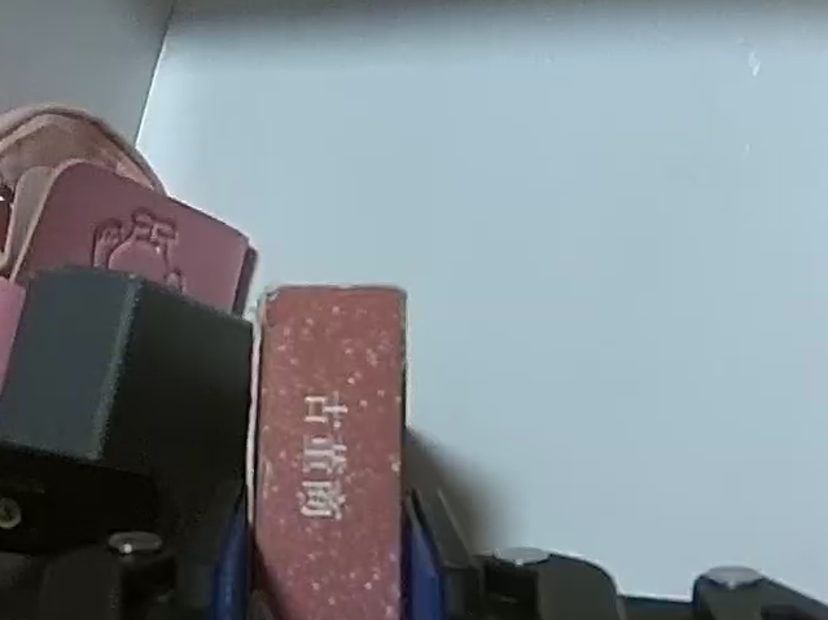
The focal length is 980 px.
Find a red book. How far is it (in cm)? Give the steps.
Pixel: (332, 458)
Opposite edges: (256, 463), (401, 465)
Apparent size = √((401 - 256)² + (465 - 463)²) = 145 px
Actual size ≈ 1.9 cm
Depth = focal length × actual size / apparent size = 980 × 1.9 / 145 = 12.8 cm
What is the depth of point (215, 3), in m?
0.308
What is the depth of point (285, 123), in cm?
27.9
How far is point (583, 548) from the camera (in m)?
0.200
